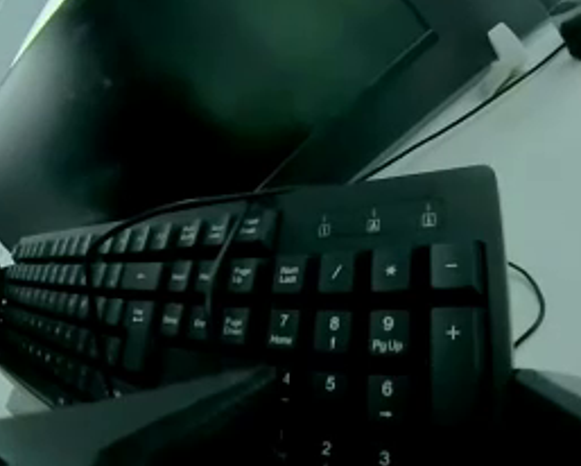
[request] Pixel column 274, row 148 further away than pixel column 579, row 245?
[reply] Yes
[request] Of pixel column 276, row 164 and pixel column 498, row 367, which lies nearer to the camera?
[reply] Pixel column 498, row 367
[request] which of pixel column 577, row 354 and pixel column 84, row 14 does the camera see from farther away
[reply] Pixel column 84, row 14
